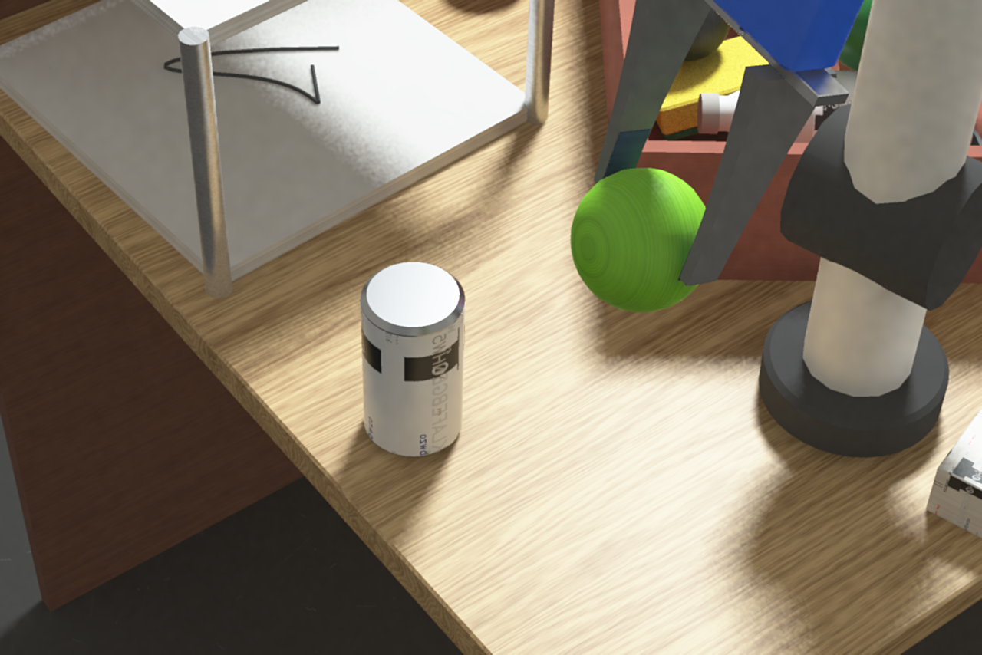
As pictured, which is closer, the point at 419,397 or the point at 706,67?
the point at 419,397

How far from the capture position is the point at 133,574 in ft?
7.158

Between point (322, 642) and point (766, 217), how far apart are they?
3.012 ft

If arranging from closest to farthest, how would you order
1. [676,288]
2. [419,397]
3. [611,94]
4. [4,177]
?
[676,288] → [419,397] → [611,94] → [4,177]

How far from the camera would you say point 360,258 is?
1.445 meters

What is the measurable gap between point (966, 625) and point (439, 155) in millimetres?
972

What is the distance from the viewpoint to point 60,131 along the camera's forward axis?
151.5cm

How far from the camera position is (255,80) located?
1563mm

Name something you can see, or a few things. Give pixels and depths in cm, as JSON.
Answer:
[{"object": "can", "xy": [413, 358], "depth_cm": 124.0}]

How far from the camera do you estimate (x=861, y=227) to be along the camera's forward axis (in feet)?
3.954

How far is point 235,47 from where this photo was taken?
1592 mm

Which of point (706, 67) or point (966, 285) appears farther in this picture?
point (706, 67)

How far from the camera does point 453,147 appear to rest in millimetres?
1514

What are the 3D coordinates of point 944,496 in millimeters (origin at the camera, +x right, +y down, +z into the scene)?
(291, 108, 1273)

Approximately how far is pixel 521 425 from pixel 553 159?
0.276 meters

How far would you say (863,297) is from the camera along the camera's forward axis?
1.252m

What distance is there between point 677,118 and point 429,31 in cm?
23.3

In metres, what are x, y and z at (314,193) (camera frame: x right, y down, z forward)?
(-0.130, -0.099, 1.471)
